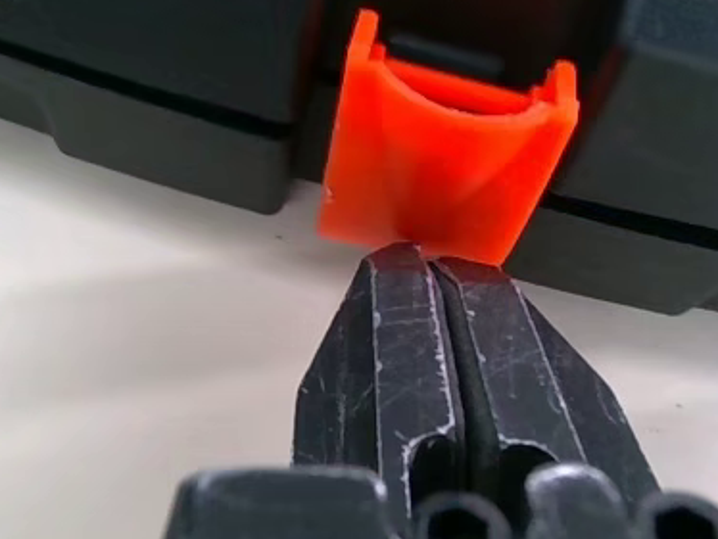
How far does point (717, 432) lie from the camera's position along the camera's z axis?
123 millimetres

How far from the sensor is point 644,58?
0.253 ft

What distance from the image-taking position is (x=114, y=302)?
0.387ft

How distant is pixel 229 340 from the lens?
0.118 meters

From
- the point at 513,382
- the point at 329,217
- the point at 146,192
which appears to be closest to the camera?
the point at 513,382

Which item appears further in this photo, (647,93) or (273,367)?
(273,367)

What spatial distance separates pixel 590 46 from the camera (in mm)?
82

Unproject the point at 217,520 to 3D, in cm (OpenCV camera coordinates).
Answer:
(-0.9, 1.6, 5.0)

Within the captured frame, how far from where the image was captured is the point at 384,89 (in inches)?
3.04

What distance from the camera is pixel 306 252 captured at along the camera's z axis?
12.7 centimetres

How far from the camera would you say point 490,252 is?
3.81 inches

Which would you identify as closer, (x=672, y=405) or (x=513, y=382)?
(x=513, y=382)

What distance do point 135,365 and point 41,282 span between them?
2.0cm

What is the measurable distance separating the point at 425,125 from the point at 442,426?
0.105 ft

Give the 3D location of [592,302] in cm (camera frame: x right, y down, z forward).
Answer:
(4.0, 0.5, 13.0)

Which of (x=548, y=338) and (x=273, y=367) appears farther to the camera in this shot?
(x=273, y=367)

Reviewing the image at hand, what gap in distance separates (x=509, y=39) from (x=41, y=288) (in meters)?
0.078

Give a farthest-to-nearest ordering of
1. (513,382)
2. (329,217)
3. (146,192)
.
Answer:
(146,192) > (329,217) > (513,382)

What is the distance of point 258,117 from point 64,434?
52 mm

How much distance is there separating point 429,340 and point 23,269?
2.92 inches

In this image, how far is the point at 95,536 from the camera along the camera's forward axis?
0.102 meters

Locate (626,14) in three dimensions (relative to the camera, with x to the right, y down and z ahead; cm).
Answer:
(2.7, -2.6, 7.6)
